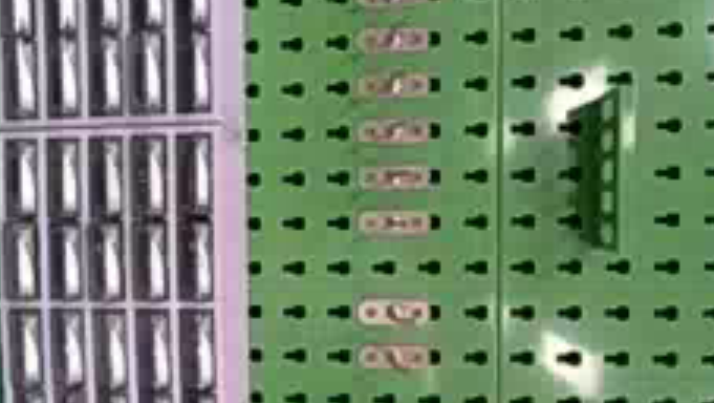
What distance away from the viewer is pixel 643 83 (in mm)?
766

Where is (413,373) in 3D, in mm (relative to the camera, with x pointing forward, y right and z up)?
(757, 61, -191)

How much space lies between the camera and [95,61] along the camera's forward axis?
617 mm

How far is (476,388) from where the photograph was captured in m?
0.757

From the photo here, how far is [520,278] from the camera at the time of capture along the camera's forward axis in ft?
2.492

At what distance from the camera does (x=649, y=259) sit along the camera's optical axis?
0.761m

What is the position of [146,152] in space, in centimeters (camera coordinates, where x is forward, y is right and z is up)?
(60.9, -19.4, 4.5)

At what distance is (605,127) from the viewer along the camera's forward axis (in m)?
0.725

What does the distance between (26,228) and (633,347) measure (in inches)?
25.02

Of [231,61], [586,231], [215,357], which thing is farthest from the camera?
[586,231]

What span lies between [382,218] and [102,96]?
32.3 cm

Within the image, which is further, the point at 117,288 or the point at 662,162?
the point at 662,162

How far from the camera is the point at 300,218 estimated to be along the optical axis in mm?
787

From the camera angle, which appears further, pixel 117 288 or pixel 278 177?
pixel 278 177

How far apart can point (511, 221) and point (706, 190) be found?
201 mm

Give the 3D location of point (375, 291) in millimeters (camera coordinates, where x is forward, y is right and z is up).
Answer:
(759, 19, -100)

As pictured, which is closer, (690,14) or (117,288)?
(117,288)

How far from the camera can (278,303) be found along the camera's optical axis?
758 millimetres

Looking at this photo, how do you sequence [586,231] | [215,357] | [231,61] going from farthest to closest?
[586,231]
[231,61]
[215,357]

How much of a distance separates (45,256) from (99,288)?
5.8cm

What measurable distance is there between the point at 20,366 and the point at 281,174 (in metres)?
0.339

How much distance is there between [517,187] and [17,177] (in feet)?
1.684

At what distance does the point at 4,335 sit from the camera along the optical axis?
1.988 feet
